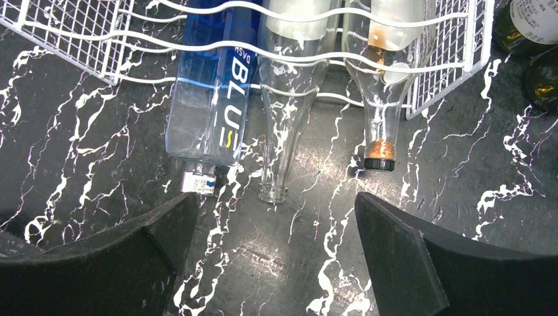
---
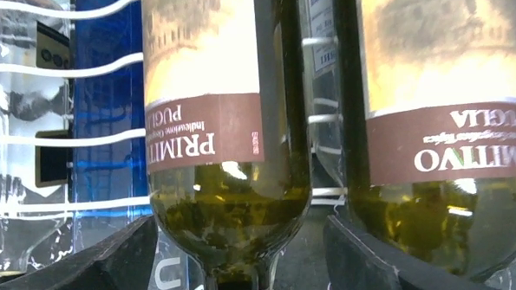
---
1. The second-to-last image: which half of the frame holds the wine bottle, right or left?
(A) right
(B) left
A
